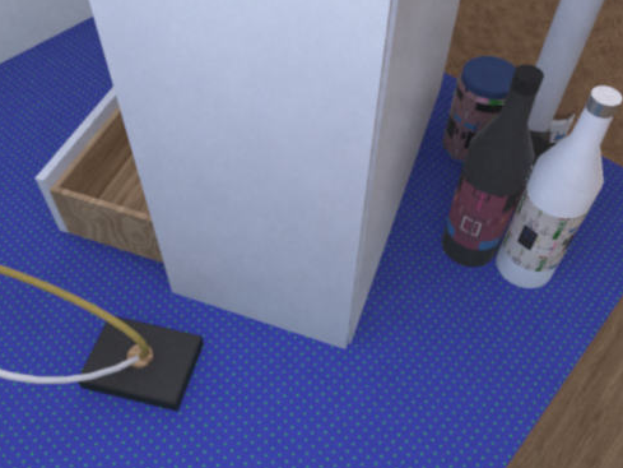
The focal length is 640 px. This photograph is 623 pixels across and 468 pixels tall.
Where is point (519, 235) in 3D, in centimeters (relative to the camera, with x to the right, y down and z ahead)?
(25.9, 0.2, 79.5)

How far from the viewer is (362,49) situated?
0.442m

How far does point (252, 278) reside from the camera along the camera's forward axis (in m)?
0.740

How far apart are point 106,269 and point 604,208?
0.716 m

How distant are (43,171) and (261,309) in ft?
1.048

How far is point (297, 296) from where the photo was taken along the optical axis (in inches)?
29.00

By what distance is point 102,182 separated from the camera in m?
0.903

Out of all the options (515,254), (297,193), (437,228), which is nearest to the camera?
(297,193)

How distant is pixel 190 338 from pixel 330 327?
168mm

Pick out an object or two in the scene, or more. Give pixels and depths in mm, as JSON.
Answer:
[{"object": "bottle", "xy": [493, 176], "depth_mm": 729}, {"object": "jar", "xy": [475, 102], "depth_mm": 885}]

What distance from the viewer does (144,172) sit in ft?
2.137

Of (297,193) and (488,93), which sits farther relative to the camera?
(488,93)

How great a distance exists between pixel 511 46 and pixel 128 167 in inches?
33.95

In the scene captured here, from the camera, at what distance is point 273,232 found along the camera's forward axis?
65.4cm

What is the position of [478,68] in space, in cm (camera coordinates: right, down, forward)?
(23.6, -23.5, 89.6)

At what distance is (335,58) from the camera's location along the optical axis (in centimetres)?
45.6

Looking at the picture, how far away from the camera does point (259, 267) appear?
71.6 centimetres

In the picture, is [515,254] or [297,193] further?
[515,254]
